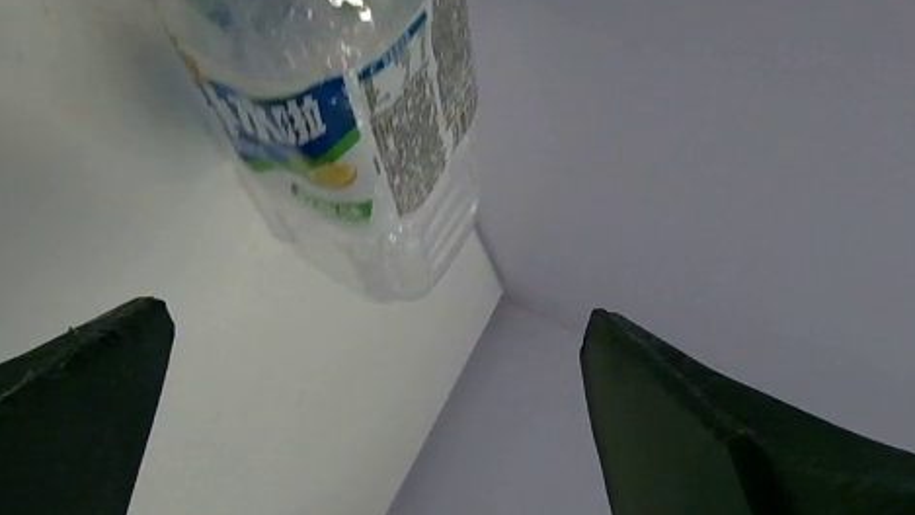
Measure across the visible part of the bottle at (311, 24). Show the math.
True size: about 6.6 cm
Edge pixels: (172, 37), (466, 10)
Size in pixels = sqrt((466 - 172)^2 + (37 - 10)^2) = 295 px
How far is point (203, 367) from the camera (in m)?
0.273
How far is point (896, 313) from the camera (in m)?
0.307
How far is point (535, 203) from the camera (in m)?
0.408
